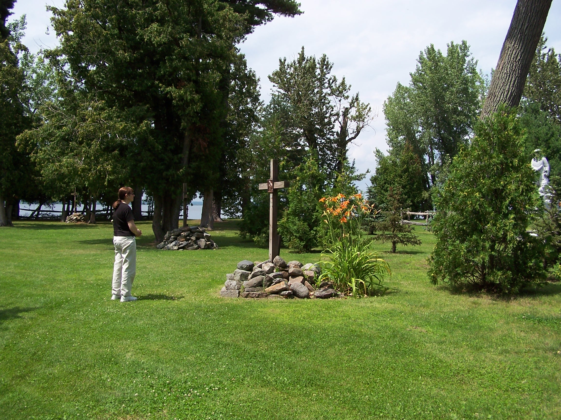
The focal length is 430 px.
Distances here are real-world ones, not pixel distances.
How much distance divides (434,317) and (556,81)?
37188 millimetres

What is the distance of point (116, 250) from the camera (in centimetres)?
751

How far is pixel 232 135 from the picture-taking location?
82.1 ft

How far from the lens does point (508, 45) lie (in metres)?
9.35

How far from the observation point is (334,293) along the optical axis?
7945mm

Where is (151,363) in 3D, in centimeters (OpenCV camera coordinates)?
(-138, 164, 460)

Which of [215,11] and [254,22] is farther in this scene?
[254,22]

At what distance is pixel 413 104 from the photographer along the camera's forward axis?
39344 millimetres

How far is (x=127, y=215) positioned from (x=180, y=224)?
29.6m

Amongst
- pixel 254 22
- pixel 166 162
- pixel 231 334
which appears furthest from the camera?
pixel 254 22

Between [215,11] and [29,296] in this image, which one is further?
[215,11]

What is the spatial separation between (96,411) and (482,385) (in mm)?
3505

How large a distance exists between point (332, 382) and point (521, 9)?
8983mm

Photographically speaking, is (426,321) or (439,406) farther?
(426,321)

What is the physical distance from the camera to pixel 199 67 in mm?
18234

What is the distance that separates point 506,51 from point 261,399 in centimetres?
910

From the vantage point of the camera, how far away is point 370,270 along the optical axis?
327 inches

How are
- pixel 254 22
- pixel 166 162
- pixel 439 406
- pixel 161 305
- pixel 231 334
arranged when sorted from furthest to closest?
1. pixel 254 22
2. pixel 166 162
3. pixel 161 305
4. pixel 231 334
5. pixel 439 406

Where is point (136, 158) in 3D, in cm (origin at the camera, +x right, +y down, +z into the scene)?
(-573, -204, 1717)

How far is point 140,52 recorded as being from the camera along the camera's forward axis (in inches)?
699

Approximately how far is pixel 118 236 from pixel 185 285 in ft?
6.98

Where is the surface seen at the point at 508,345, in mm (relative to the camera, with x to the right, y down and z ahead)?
(2683, 1601, 5098)

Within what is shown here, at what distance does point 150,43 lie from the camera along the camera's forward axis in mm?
17500
